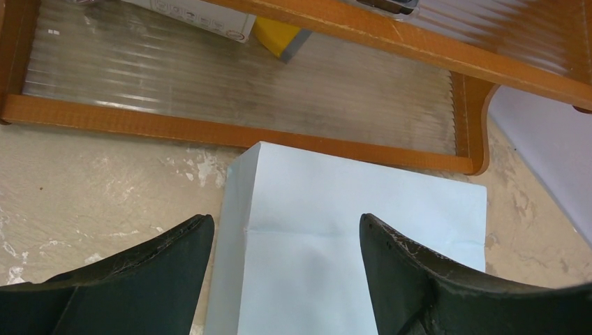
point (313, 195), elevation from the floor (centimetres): 11
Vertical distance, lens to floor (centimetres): 29
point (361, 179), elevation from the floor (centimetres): 11
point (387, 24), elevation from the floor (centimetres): 16
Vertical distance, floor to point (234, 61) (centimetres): 0
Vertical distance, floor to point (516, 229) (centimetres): 0
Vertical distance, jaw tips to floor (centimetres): 15
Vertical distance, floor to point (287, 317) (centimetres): 11
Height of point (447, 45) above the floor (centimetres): 16
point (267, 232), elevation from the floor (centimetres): 11
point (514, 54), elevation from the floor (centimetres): 15
